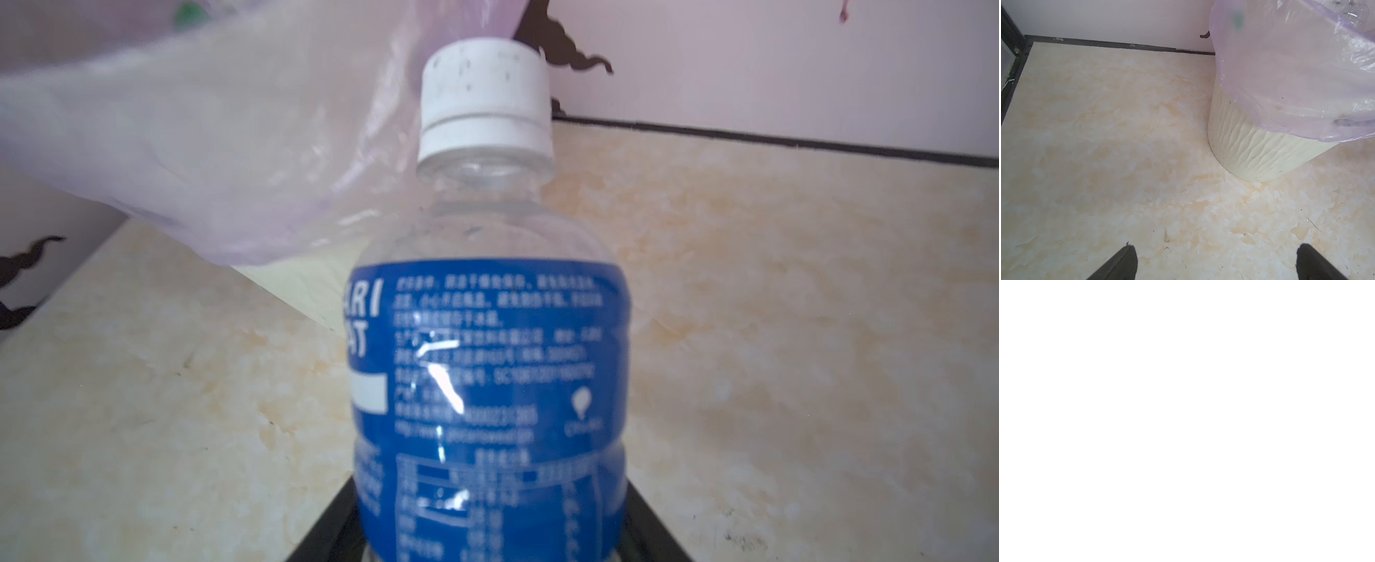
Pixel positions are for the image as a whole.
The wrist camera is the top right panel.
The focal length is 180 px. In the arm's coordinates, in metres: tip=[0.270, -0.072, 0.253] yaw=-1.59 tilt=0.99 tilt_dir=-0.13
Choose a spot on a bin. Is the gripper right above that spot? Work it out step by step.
Bin: pixel (1261, 150)
Going straight down, the gripper lands at: (1188, 260)
Offset right in the image ≈ 0.093 m
Offset up in the image ≈ 0.134 m
Image right, in the arm's axes = (cos(yaw), sin(yaw)) = (cos(-1.59), sin(-1.59)) = (-0.019, -1.000)
Image up, in the arm's axes = (-sin(yaw), cos(yaw)) = (1.000, -0.019)
Move = offset right × image right + offset up × image up = 0.093 × (-0.019, -1.000) + 0.134 × (1.000, -0.019) = (0.132, -0.096) m
New position = tip + move = (0.270, -0.072) + (0.132, -0.096) = (0.402, -0.168) m
Length of the move = √(0.132² + (-0.096)²) = 0.163 m
Lined up (within 0.02 m)? 0.163 ≥ 0.02, so no
